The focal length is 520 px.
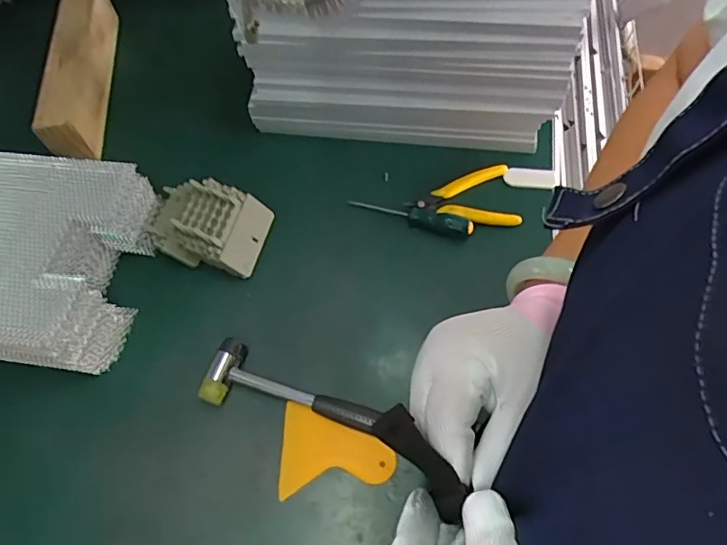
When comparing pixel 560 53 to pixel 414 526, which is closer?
pixel 414 526

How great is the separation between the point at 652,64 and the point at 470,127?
0.583 metres

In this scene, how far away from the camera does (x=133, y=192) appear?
1.808 ft

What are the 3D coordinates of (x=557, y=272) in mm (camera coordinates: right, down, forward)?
(108, 0, 292)

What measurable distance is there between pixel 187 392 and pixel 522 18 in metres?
0.473

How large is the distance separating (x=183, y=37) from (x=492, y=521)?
0.725 m

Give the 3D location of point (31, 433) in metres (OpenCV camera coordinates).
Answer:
(-0.304, 0.148, 0.480)

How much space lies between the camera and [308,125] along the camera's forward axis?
622 millimetres

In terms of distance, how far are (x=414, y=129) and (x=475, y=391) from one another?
41.5 cm

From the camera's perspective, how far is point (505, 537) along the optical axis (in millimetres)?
222

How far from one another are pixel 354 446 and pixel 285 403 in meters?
0.073

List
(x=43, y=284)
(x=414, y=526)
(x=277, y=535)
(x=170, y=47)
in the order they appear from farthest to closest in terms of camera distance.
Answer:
(x=170, y=47) > (x=43, y=284) > (x=277, y=535) > (x=414, y=526)

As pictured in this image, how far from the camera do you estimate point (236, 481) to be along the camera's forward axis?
45.9 cm

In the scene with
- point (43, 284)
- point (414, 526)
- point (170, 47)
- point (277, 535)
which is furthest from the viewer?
point (170, 47)

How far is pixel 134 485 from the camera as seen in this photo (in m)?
0.457

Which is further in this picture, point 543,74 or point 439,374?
point 543,74

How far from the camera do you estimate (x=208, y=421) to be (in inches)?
18.97

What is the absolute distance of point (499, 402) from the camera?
25.8 centimetres

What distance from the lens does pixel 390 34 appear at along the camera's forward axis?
506 mm

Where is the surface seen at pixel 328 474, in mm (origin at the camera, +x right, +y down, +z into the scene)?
(-30, 176, 456)

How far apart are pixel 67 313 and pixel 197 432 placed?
0.522 ft

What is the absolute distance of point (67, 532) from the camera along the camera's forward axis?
1.434 feet

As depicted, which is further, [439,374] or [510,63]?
[510,63]
